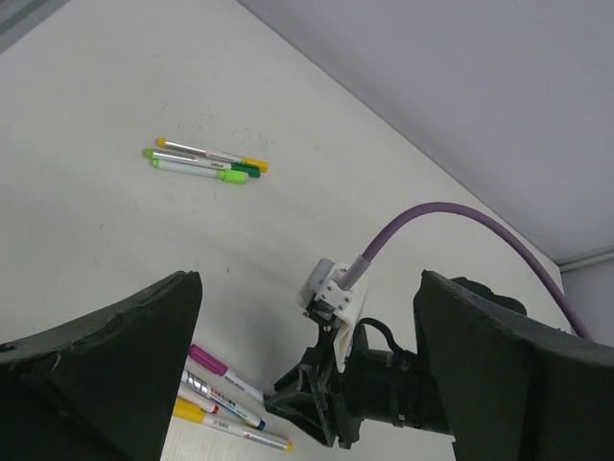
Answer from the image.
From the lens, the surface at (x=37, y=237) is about 322 millimeters away.
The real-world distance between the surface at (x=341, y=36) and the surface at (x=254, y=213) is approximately 378 millimeters.
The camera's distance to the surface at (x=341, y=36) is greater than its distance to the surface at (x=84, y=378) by 562 millimeters.
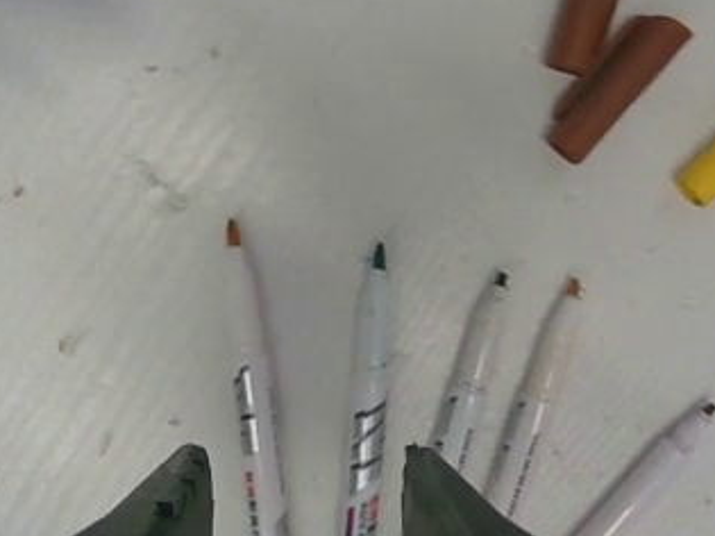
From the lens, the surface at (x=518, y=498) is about 243 millimeters away.
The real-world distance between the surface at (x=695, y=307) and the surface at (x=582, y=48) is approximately 78 millimeters.
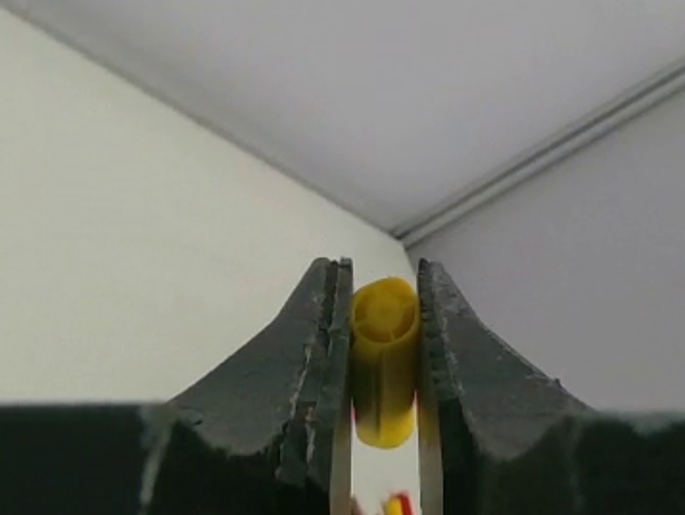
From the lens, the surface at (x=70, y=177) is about 492 millimeters away.
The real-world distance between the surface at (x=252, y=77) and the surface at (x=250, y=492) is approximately 667 millimeters.
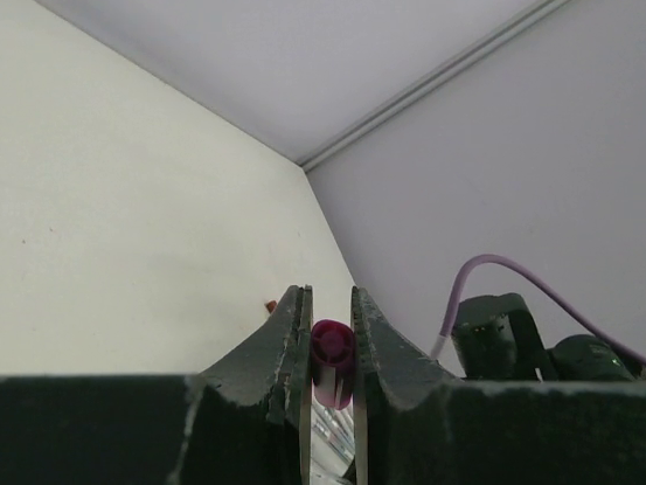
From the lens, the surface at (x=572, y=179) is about 782 millimeters away.
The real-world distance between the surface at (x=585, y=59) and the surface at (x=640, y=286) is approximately 414 millimeters.
